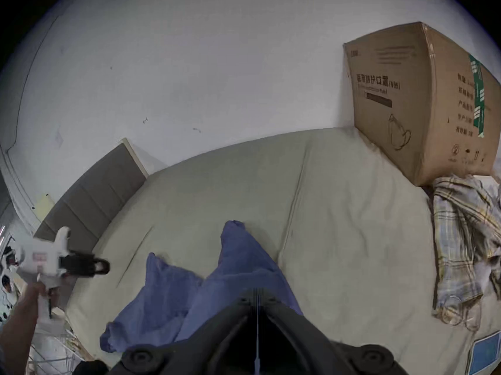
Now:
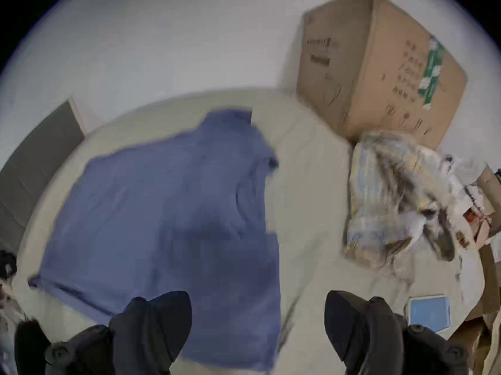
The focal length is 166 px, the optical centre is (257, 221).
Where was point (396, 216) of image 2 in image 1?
[472, 273]
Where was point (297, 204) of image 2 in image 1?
[398, 276]
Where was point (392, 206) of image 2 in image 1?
[469, 261]
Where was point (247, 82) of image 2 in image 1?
[308, 125]
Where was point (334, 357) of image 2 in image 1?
out of view
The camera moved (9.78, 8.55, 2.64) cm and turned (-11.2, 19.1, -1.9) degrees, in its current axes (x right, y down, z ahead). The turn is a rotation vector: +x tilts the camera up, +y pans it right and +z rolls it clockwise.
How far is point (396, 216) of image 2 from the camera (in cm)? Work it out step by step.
Same point in image 1: (472, 273)
Lens distortion: too large to triangulate
Depth: about 24.1 cm
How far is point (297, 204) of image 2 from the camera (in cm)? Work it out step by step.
Same point in image 1: (398, 276)
Lens distortion: too large to triangulate
Depth: about 29.1 cm
